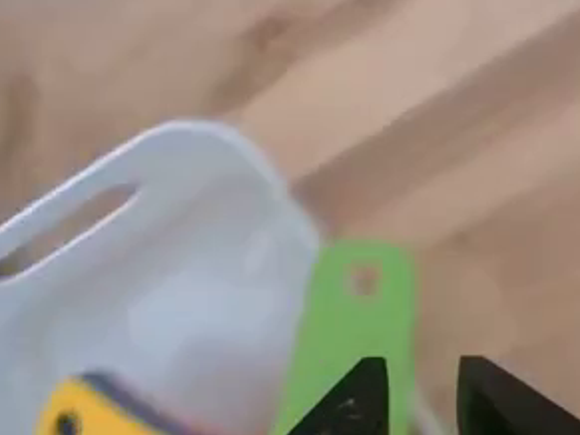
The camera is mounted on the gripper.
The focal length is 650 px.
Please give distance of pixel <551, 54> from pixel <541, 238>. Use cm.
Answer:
The estimated distance from pixel <541, 238> to pixel <551, 54> is 6.8 centimetres.
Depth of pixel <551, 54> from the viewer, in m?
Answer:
From the lens, pixel <551, 54> is about 0.236 metres away.
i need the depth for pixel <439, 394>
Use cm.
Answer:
Pixel <439, 394> has a depth from the camera of 24.3 centimetres.
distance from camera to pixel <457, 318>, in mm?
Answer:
Along the camera's viewing axis, pixel <457, 318> is 242 millimetres out.
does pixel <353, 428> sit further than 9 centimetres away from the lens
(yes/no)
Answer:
no
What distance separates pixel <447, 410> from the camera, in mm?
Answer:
The estimated depth of pixel <447, 410> from the camera is 242 millimetres.
